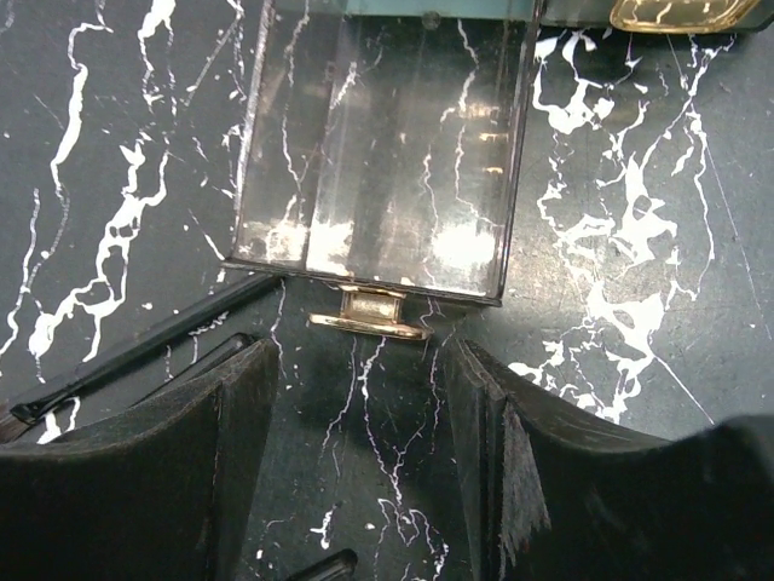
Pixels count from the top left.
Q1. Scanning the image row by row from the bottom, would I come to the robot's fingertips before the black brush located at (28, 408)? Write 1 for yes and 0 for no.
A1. 0

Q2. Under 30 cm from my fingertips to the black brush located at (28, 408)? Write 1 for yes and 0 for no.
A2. 1

